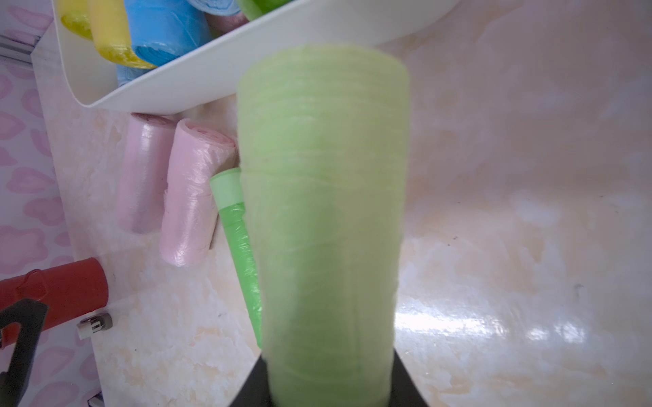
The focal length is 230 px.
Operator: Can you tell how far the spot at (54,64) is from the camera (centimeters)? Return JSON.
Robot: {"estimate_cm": 41.0}
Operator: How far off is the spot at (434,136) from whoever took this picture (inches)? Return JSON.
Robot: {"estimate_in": 6.1}
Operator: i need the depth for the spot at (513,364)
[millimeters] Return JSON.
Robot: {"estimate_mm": 150}
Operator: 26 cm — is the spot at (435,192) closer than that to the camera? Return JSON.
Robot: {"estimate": true}
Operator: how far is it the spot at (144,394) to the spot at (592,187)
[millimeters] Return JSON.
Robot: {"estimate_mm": 626}
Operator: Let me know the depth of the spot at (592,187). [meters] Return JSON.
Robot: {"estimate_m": 0.125}
